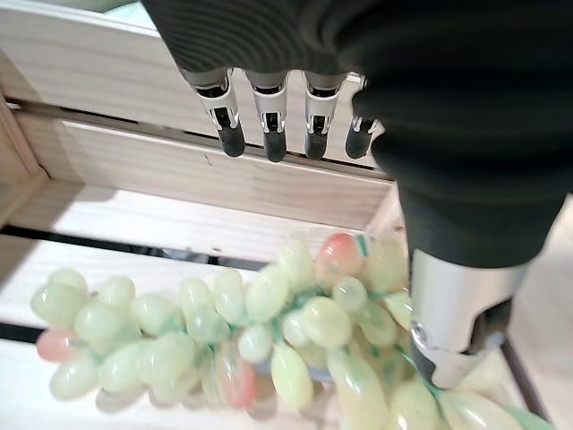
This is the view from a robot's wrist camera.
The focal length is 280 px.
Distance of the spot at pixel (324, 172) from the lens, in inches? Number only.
10
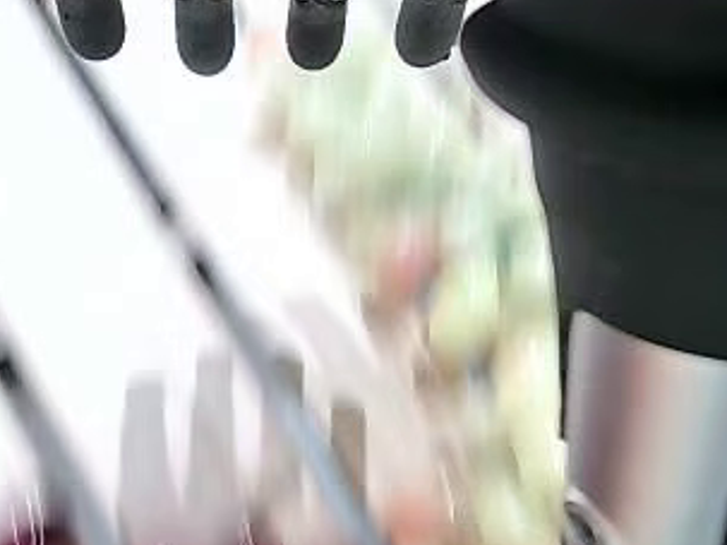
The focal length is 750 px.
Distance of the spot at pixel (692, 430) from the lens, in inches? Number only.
3
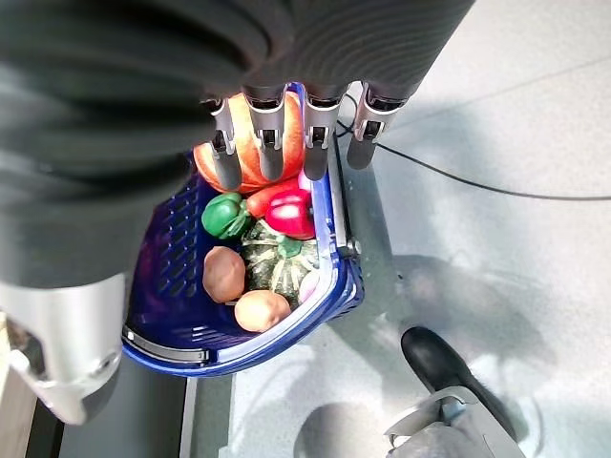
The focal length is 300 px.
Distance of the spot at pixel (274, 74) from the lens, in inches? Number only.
4
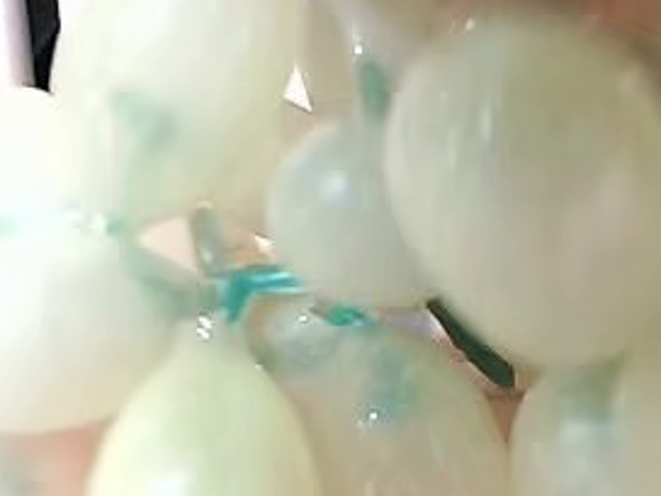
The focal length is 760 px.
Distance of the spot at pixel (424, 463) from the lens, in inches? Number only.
3
